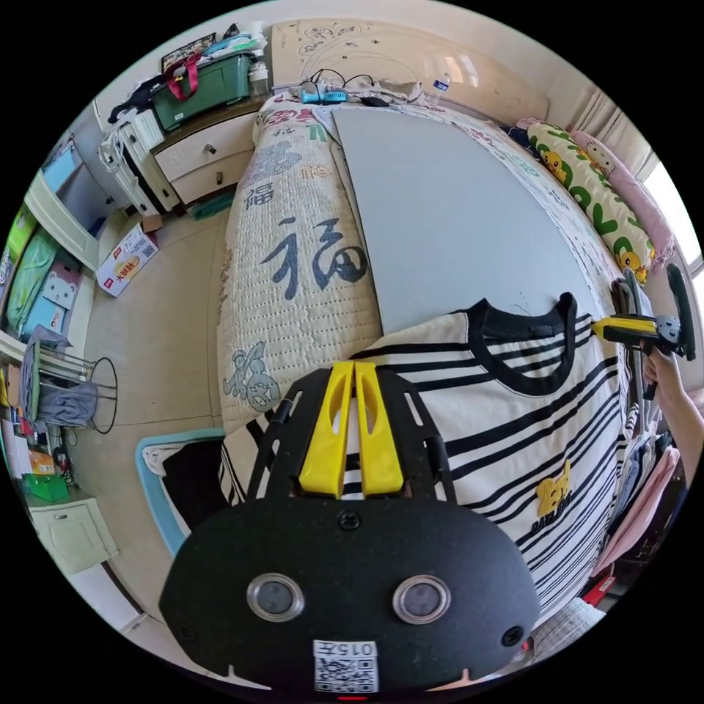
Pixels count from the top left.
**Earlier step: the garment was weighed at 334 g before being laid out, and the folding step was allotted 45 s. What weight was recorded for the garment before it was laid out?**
The garment was recorded at 334 g.

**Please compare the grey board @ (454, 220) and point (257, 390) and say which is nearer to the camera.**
Point (257, 390)

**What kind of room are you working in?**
A bedroom.

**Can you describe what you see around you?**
A striped top is spread out in front of my yellow-tipped gripper, partly over a flat grey panel on a bed. A person's hand holds another gripper on the right, and long patterned cushions lie along that side of the bed. On the left are a chest of drawers with a green bin on top, an open cabinet and a cardboard box on the floor.

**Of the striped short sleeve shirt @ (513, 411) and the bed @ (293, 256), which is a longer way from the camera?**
The bed

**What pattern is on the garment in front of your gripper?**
Black and white stripes.

